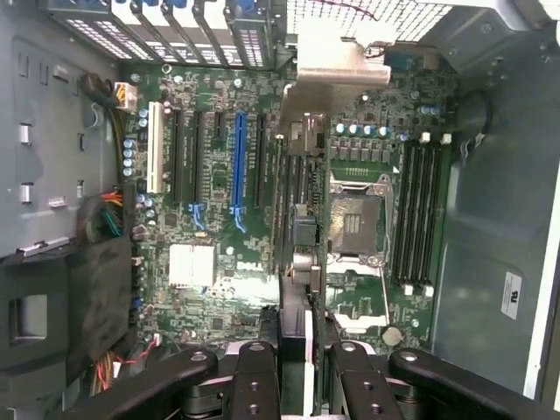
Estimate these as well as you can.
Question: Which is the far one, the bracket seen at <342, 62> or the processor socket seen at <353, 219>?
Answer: the processor socket

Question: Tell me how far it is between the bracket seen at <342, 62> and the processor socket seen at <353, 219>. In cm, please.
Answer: ~26.3 cm

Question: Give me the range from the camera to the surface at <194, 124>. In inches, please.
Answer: ~12.9 in

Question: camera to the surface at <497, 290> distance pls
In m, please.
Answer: ~0.251 m

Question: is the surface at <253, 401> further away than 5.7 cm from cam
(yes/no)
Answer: yes

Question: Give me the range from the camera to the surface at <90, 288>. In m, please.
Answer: ~0.262 m

